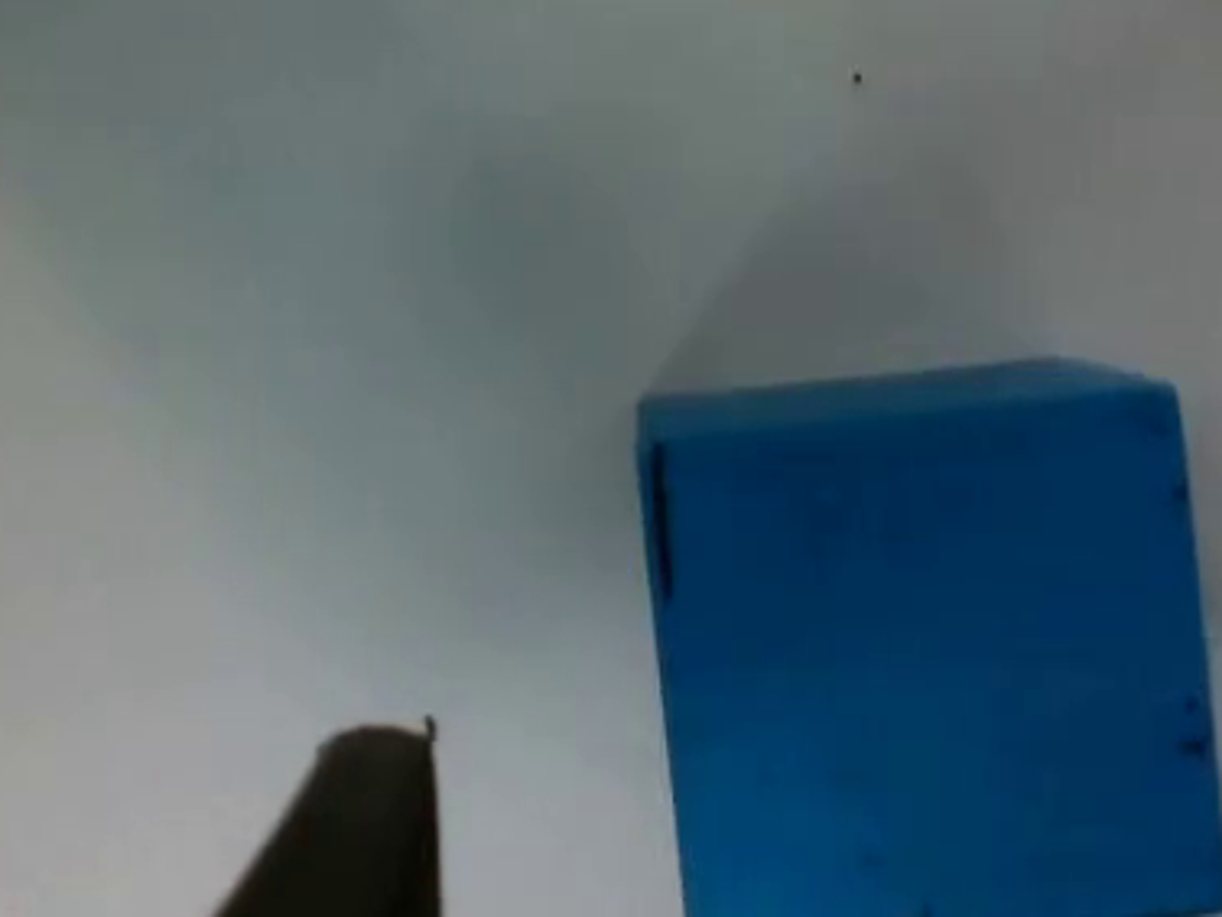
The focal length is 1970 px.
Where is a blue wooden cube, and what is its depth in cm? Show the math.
Location: (931, 596)
Opposite edges: (663, 683), (1200, 630)
Span in pixels = sqrt((1200 - 663)^2 + (683 - 630)^2) = 540 px
True span: about 4.8 cm
Depth = focal length * true span / span in pixels = 1970 * 4.8 / 540 = 17.5 cm
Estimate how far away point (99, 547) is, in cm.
23.3
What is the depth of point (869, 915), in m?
0.181
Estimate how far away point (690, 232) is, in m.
0.228
